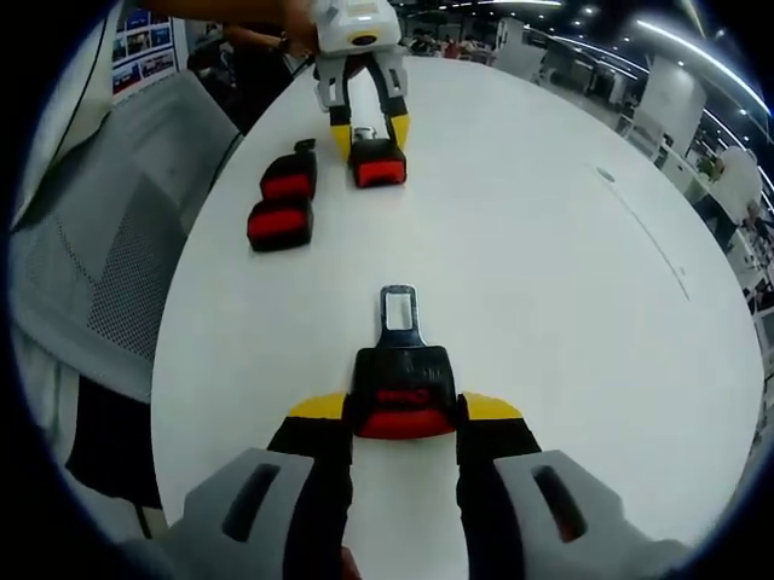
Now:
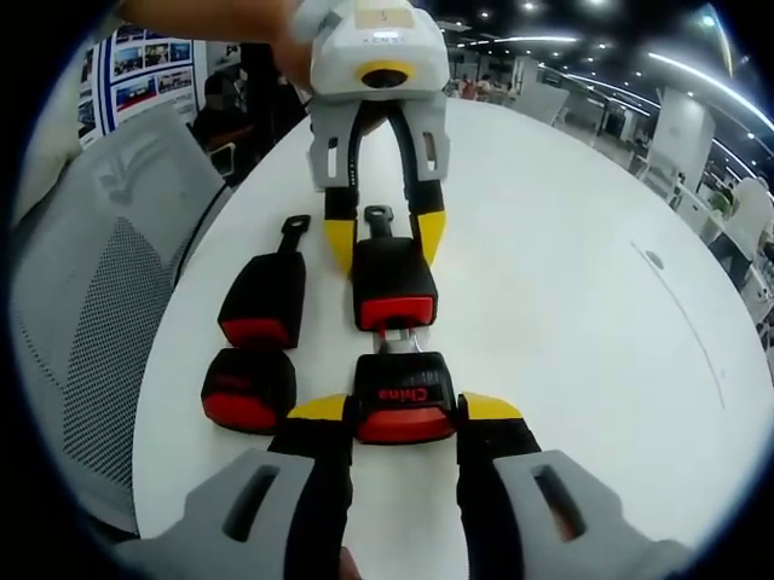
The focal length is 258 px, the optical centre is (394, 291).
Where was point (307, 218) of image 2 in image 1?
[312, 140]
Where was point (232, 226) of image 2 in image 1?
[250, 154]
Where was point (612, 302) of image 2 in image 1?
[554, 190]
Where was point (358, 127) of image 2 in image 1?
[347, 72]
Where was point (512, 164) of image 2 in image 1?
[476, 104]
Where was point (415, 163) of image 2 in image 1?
[386, 88]
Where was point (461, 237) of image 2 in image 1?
[427, 145]
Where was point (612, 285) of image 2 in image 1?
[555, 181]
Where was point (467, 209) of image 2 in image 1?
[433, 130]
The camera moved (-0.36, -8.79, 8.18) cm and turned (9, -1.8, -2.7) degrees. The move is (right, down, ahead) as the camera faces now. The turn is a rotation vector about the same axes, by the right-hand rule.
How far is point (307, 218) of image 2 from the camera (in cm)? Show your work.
In image 1: (312, 140)
Lens distortion: too large to triangulate
Depth by eye ~ 24.1 cm
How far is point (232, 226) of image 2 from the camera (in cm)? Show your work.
In image 1: (250, 154)
Lens distortion: too large to triangulate
Depth by eye ~ 25.6 cm
